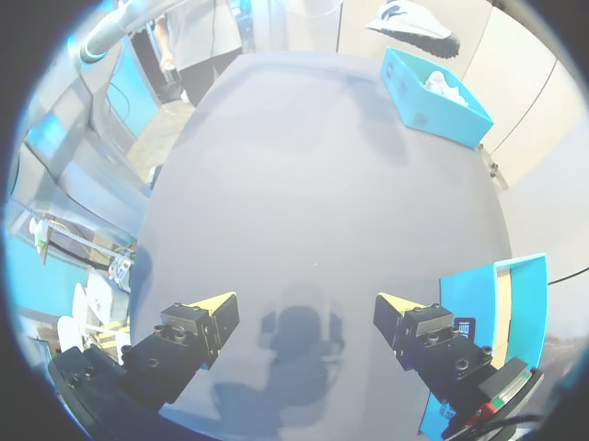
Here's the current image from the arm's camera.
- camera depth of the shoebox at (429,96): 32.8 cm
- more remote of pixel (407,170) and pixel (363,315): Pixel (407,170)
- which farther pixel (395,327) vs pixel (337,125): Pixel (337,125)
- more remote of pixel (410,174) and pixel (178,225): Pixel (410,174)
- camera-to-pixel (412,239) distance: 33.0 cm
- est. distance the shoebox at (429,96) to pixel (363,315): 51.6 cm
